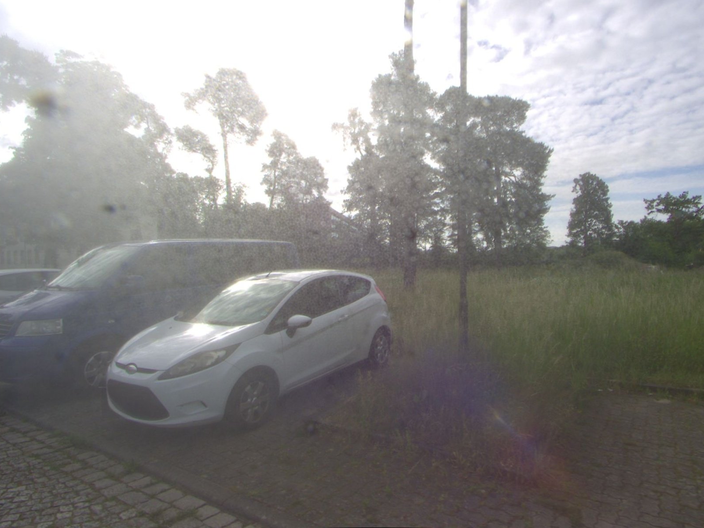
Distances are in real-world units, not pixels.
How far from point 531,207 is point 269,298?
4268 cm

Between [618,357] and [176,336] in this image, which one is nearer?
[176,336]

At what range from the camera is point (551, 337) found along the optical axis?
189 inches

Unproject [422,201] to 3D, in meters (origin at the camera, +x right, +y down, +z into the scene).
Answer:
(10.24, -8.70, 62.42)

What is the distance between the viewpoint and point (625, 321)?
22.4 feet

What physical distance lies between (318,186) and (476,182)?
23206 mm

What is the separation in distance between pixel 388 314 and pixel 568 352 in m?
2.52

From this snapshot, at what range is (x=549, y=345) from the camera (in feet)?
14.6

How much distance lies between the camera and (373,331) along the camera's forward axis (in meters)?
6.04

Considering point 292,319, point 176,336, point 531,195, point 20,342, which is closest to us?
point 176,336

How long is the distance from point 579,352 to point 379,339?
2.74 metres

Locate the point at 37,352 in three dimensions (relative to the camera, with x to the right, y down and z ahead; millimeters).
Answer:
(-3497, 952, 4990)

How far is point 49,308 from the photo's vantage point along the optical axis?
203 inches

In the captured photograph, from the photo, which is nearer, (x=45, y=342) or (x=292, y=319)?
(x=292, y=319)

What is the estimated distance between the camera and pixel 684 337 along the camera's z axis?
5.75 meters

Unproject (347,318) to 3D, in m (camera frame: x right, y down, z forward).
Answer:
(-0.05, 0.66, 5.51)

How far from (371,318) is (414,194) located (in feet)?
39.3

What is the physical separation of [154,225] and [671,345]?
87.0m

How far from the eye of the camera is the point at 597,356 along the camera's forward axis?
5.77 meters

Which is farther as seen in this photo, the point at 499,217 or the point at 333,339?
the point at 499,217

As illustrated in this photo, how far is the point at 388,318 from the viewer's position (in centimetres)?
646

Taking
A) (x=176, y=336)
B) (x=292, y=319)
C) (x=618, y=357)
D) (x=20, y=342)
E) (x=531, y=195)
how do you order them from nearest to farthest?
(x=176, y=336) < (x=292, y=319) < (x=20, y=342) < (x=618, y=357) < (x=531, y=195)

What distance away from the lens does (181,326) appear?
4674 mm
